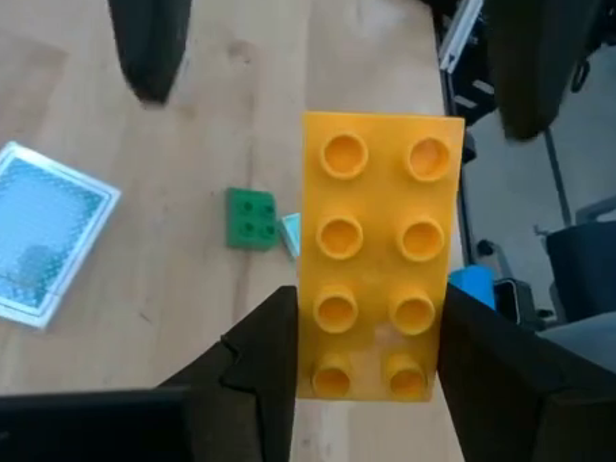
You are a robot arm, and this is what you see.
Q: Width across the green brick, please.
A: 3.6 centimeters
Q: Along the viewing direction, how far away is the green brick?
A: 31.2 centimeters
